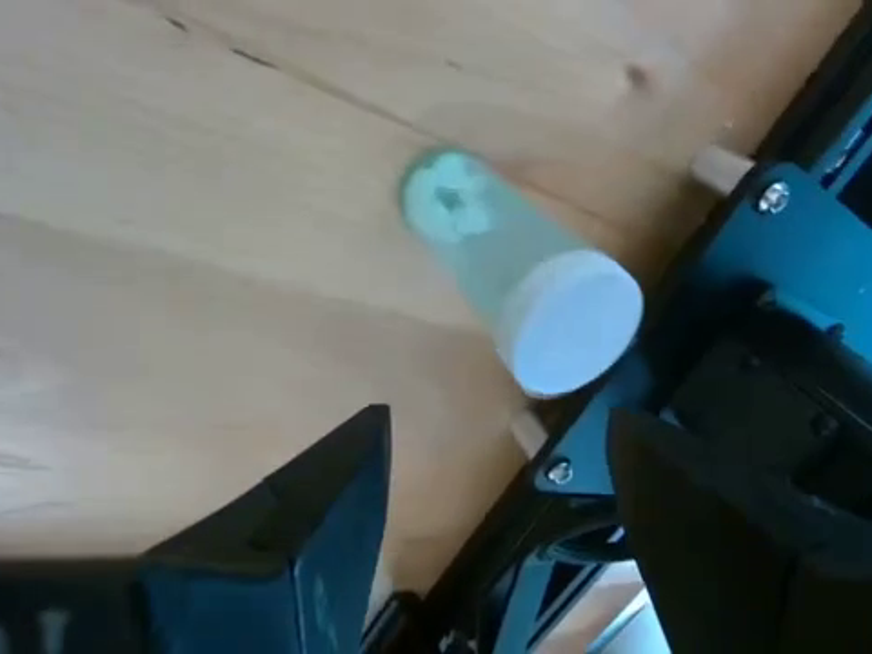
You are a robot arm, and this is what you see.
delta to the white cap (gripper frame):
0.4 inches right, 0.8 inches up and 0.0 inches back
